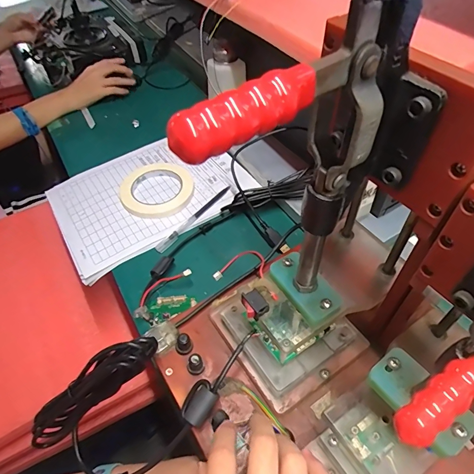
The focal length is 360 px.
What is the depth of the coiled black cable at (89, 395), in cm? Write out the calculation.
Opposite edges: (31, 445), (155, 338)
Real size parallel to the image plane ≈ 14.4 cm
Size in pixels = sqrt((155 - 31)^2 + (445 - 338)^2) = 164 px
Distance = focal length * real size / size in pixels = 360 * 14.4 / 164 = 31.6 cm
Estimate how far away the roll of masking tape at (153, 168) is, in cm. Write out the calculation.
Opposite edges: (119, 190), (194, 190)
Real size parallel to the image plane ≈ 11.8 cm
Size in pixels = 194 - 119 = 75 px
Distance = focal length * real size / size in pixels = 360 * 11.8 / 75 = 56.6 cm
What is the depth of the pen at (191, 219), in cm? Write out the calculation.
Opposite edges: (156, 251), (230, 187)
Real size parallel to the image plane ≈ 14.8 cm
Size in pixels = sqrt((230 - 156)^2 + (251 - 187)^2) = 98 px
Distance = focal length * real size / size in pixels = 360 * 14.8 / 98 = 54.4 cm
